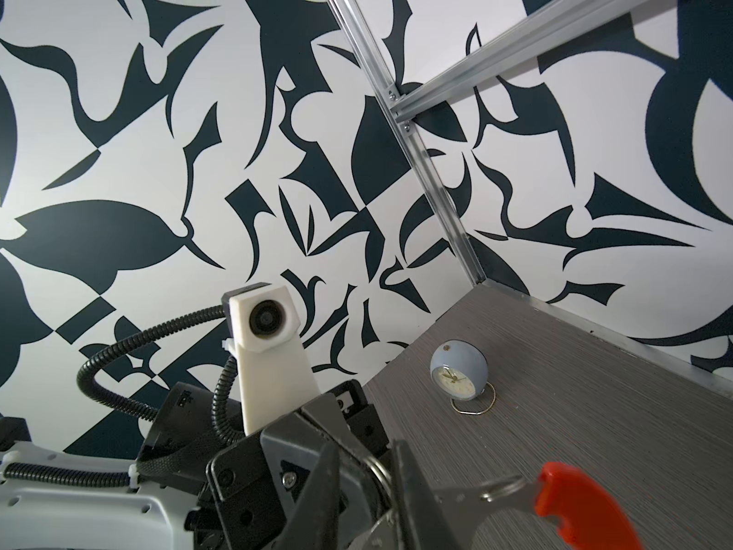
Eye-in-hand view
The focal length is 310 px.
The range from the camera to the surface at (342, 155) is 25 inches.
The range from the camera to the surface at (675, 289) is 14 inches.
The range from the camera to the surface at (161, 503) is 10 inches.
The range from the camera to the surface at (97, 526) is 9 inches.
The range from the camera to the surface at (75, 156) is 20 inches.
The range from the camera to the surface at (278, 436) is 6 inches.
